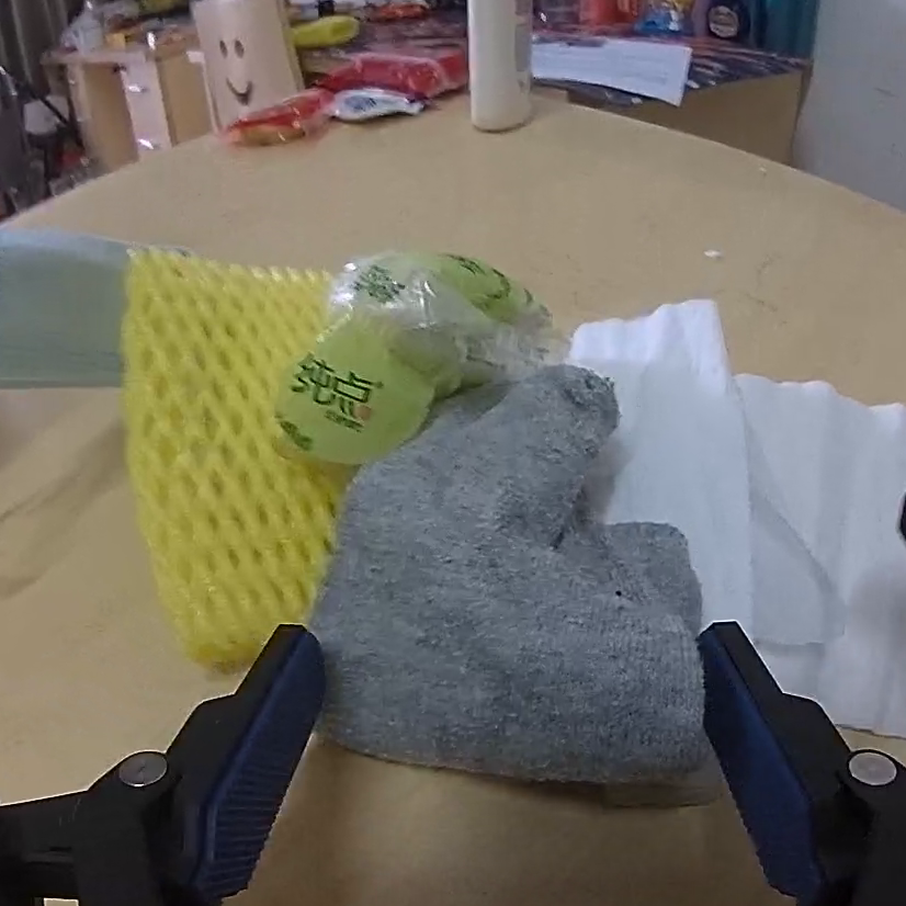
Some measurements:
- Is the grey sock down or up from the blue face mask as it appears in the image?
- Down.
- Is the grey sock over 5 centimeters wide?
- Yes.
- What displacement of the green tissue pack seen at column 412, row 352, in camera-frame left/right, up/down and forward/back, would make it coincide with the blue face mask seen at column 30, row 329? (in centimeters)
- Left by 10.4 centimeters / up by 1.1 centimeters / forward by 0.3 centimeters.
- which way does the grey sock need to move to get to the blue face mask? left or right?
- Left.
